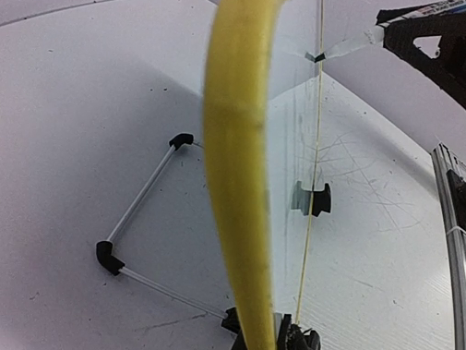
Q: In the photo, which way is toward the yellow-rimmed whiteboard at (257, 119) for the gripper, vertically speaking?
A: up
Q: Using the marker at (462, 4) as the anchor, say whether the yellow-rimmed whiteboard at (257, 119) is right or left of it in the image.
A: left
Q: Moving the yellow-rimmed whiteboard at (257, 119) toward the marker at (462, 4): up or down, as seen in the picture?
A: up
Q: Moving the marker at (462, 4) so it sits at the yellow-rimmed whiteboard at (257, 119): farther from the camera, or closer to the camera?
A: closer
